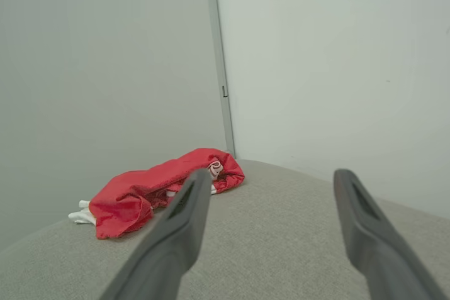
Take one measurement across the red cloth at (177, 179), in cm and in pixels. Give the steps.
Physical size: about 23.5 cm
Edge pixels: (95, 216), (232, 156)
Apparent size = sqrt((232 - 95)^2 + (216 - 156)^2) = 150 px
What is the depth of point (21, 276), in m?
0.372
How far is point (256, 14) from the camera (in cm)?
82.2
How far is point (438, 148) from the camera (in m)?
0.569
